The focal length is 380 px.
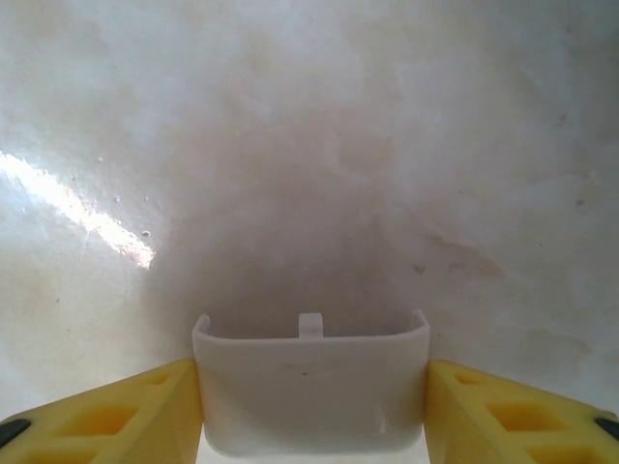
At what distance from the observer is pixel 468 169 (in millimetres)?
86

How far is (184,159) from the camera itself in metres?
0.083

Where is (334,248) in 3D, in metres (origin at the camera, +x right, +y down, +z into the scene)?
(0.006, 0.003, 0.091)

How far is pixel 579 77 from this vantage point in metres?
0.082

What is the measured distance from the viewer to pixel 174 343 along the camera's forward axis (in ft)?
0.314

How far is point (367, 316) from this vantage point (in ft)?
0.315

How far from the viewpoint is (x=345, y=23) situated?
7.7cm

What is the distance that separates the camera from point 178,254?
0.089m

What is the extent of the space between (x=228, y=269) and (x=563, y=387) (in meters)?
0.097

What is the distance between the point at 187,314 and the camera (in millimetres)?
94

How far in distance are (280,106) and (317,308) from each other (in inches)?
1.91

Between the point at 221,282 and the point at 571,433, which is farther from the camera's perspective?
the point at 221,282

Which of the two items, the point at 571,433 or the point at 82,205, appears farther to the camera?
the point at 82,205

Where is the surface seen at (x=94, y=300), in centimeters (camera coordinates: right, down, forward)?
(-5.2, 1.6, 9.2)

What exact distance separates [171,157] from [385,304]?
0.201 ft

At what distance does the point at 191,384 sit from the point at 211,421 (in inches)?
0.42

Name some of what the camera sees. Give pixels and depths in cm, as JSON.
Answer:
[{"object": "white battery cover", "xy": [309, 372], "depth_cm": 8.3}]
